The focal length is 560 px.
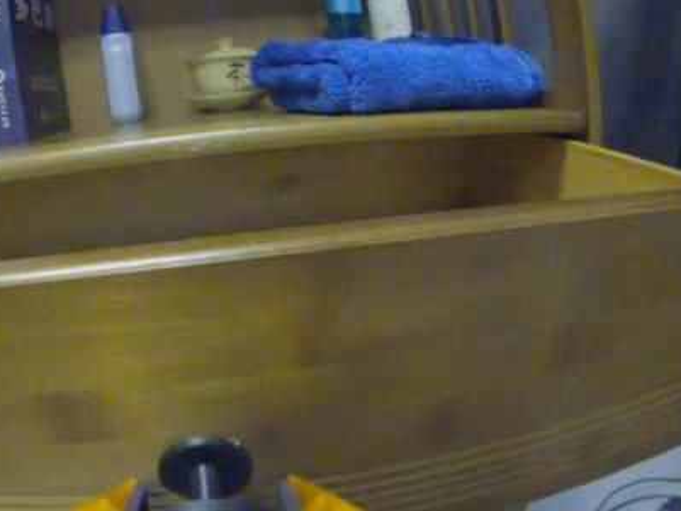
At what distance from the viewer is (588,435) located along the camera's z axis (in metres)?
0.182

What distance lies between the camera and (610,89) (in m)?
0.800

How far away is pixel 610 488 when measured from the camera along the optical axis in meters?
0.854

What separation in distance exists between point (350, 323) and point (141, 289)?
53 millimetres

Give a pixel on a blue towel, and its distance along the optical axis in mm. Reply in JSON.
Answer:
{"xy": [398, 72], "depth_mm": 321}

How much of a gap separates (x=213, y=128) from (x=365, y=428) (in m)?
0.236

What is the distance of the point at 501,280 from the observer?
0.148 metres

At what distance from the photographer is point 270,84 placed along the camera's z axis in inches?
16.07

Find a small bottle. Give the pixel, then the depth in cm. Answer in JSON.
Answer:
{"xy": [123, 65], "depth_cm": 47.2}

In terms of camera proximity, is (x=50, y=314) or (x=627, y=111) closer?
(x=50, y=314)

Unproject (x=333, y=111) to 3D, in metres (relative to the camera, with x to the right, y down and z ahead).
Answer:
(-0.001, -0.103, 0.339)

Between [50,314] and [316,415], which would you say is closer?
[50,314]

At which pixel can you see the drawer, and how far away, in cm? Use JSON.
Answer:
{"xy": [206, 359], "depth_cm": 13.3}

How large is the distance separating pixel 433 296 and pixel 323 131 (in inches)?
7.13

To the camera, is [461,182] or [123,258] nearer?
[123,258]

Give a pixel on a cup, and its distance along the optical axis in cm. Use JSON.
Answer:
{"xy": [225, 77], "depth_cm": 49.0}

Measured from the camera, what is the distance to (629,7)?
763 mm

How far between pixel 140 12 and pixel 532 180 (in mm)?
468

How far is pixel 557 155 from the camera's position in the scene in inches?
13.71

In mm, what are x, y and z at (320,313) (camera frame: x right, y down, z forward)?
(-5, 16, 137)

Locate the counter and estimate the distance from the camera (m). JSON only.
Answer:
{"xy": [174, 140], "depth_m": 0.276}

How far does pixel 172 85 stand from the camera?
0.587 m
